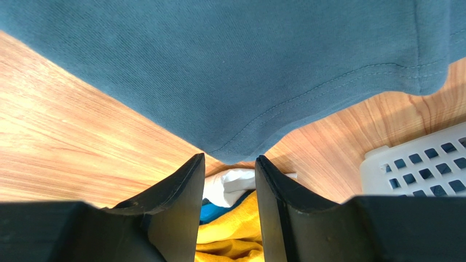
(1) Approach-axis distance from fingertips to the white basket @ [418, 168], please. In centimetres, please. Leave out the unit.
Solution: 0.6
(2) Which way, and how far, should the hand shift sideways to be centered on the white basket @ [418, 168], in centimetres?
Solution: 14.0 right
